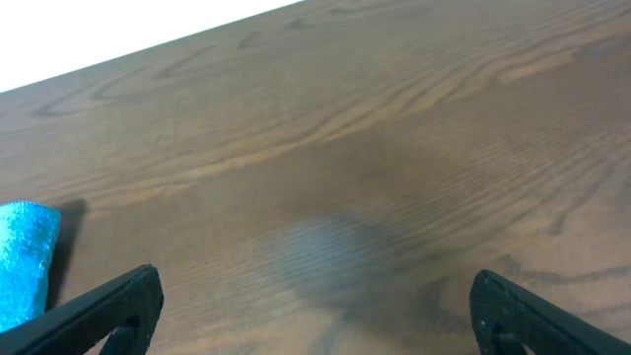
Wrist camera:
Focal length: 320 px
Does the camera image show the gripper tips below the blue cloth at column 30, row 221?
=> Yes.
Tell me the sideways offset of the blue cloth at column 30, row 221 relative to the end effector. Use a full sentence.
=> To line the gripper up with the blue cloth, it needs to move 26.5 centimetres left.
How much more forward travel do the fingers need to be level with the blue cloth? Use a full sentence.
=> Along where the gripper points, the separation between its tips and the blue cloth is 17.8 centimetres.
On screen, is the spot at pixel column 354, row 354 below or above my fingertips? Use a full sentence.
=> In the picture, the spot at pixel column 354, row 354 is below the fingertips.
